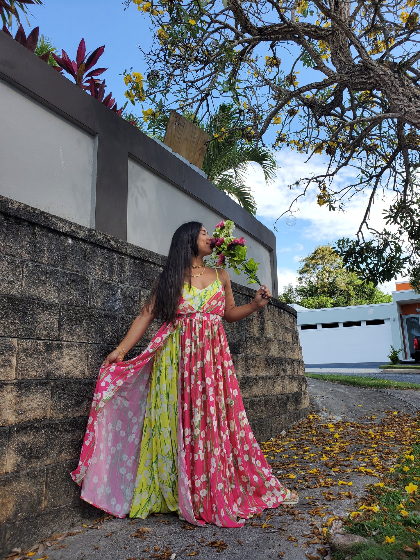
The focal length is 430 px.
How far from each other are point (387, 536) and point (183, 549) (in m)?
0.94

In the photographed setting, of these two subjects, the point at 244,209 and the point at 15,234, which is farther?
the point at 244,209

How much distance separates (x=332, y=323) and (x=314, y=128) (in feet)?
67.6

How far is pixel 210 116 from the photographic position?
19.4 feet

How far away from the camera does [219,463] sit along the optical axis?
252 cm

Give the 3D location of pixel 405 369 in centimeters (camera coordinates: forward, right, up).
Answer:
(1569, 711, -326)

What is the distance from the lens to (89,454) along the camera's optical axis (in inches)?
95.5

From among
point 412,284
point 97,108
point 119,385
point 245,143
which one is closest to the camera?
point 119,385

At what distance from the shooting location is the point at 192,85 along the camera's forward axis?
5648 millimetres

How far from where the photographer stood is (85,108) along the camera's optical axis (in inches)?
126

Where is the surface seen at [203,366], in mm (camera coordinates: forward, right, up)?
(2674, -38, -534)

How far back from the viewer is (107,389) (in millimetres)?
2506

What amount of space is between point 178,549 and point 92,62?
423 centimetres

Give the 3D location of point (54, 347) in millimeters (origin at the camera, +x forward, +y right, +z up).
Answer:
(2422, -873, -379)

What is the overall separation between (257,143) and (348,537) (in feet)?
19.4

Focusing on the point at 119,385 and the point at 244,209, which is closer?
the point at 119,385

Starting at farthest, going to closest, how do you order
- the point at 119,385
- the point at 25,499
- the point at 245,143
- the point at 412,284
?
the point at 245,143 > the point at 412,284 > the point at 119,385 > the point at 25,499

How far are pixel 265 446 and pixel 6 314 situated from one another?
3.19m

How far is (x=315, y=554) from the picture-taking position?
192cm

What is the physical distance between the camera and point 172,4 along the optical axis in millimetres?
4383

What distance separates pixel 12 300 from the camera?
2203 millimetres

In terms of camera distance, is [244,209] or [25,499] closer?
[25,499]

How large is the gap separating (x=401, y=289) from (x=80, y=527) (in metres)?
24.3
